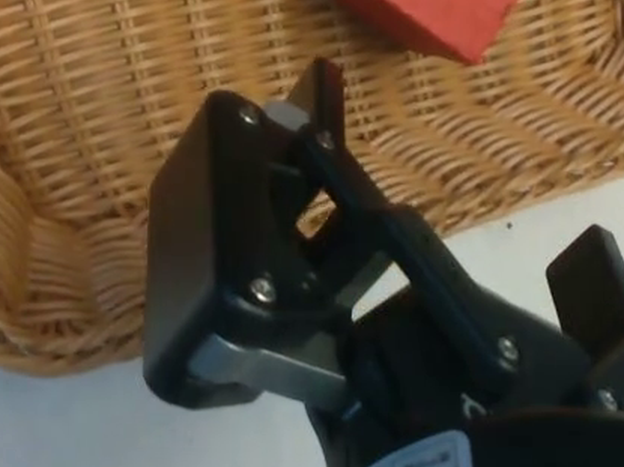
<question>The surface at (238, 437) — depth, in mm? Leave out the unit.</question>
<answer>380</answer>
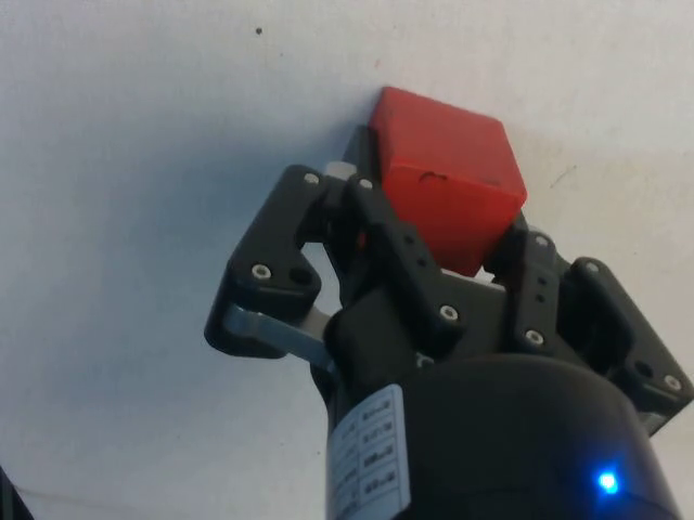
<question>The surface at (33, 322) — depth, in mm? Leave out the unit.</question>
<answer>330</answer>
